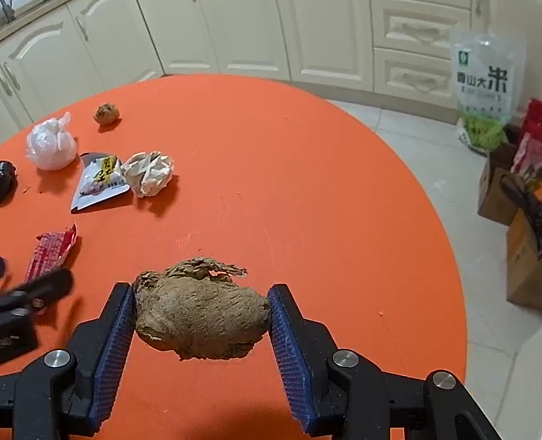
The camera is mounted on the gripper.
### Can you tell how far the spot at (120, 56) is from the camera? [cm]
151.2cm.

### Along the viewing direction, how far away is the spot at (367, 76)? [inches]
Somewhere near 54.4in.

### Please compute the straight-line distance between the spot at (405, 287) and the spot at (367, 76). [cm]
My estimate is 142.0cm.

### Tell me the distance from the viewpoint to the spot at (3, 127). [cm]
Somewhere near 105.2cm.

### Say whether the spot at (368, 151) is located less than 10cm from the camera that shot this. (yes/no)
no

